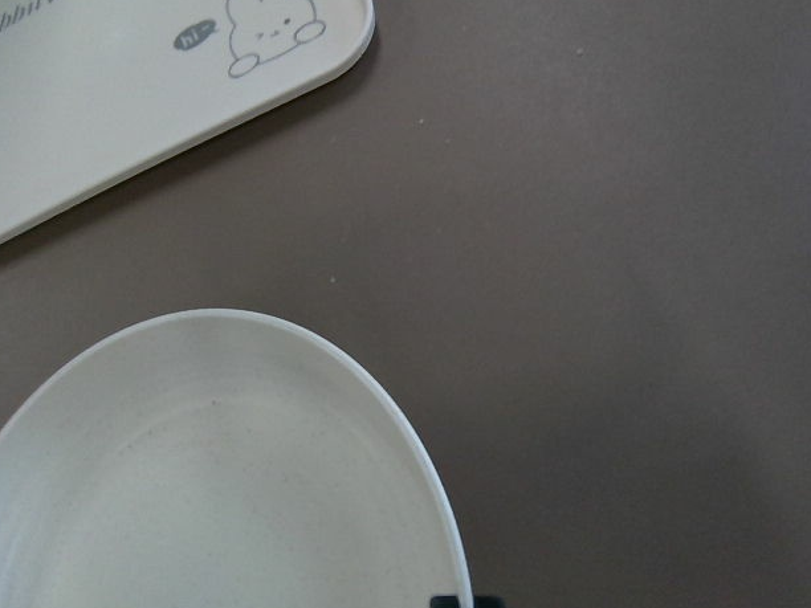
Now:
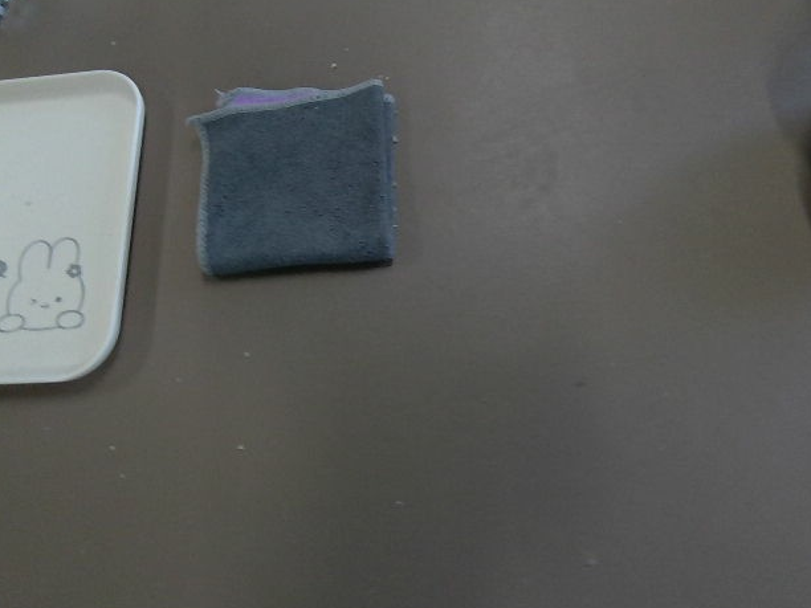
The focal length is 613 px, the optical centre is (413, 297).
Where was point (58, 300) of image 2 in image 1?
[287, 21]
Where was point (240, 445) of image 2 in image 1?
[578, 48]
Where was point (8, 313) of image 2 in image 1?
[236, 58]
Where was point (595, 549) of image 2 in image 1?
out of view
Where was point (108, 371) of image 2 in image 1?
[377, 58]
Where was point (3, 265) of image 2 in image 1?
[210, 22]
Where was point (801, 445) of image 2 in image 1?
out of view
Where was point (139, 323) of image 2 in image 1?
[391, 0]
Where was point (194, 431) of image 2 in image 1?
[511, 62]
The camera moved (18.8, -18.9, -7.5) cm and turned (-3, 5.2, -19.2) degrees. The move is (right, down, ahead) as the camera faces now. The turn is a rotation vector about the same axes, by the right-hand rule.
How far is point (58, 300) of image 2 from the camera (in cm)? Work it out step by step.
In image 1: (287, 21)
Lens distortion: small
Without the rotation = (287, 21) rotated by (3, -5.2, 19.2) degrees = (333, -60)
Parallax in y = -60 - 300 = -360 px
Pixels from centre = -60 - 297 = -357 px
Depth = (focal length * move down - pixels from centre * move ahead) / parallax = (613 * (-18.9) - (-357) * (-7.5)) / (-360) = (-11585.7 - 2677.5) / (-360) = -14263.2 / (-360) = 39.6 cm
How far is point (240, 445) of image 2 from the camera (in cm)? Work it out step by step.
In image 1: (578, 48)
Lens distortion: small
Without the rotation = (578, 48) rotated by (3, -5.2, 19.2) degrees = (600, 77)
Parallax in y = 77 - 445 = -368 px
Pixels from centre = 77 - 297 = -220 px
Depth = (focal length * move down - pixels from centre * move ahead) / parallax = (613 * (-18.9) - (-220) * (-7.5)) / (-368) = (-11585.7 - 1650) / (-368) = -13235.7 / (-368) = 36.0 cm
